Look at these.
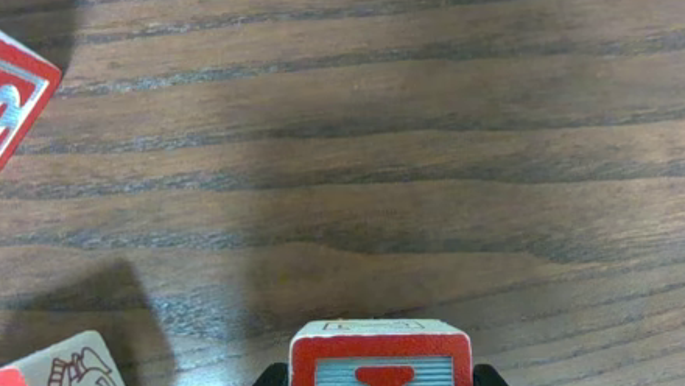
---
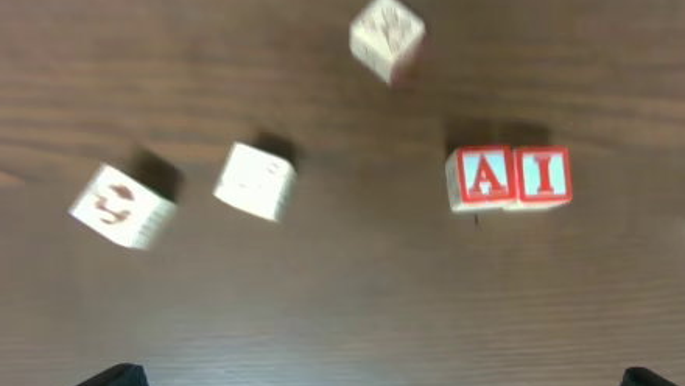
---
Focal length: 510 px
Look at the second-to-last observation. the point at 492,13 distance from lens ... 124mm
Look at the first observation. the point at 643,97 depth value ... 123mm
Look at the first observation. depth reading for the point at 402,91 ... 123mm
